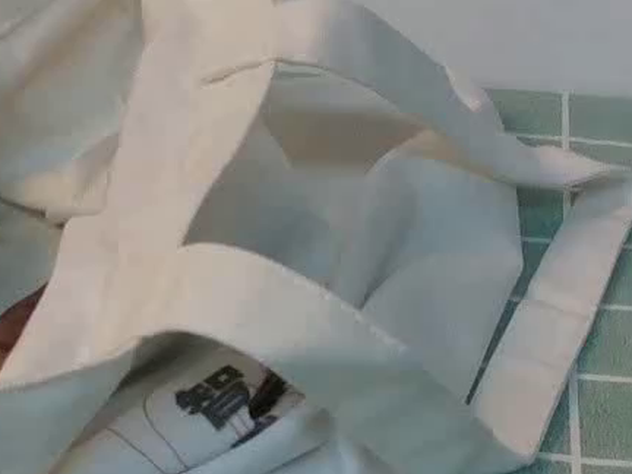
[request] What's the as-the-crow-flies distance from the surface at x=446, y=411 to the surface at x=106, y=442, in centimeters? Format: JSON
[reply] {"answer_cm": 8.5}
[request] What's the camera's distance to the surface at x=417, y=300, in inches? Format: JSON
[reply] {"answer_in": 15.8}
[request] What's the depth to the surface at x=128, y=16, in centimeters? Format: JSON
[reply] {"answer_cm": 43.4}
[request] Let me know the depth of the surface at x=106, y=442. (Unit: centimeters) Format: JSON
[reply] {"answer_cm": 31.9}
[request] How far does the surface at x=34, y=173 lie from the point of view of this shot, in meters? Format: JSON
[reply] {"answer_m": 0.445}
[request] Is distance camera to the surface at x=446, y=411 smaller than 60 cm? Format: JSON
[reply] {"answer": true}
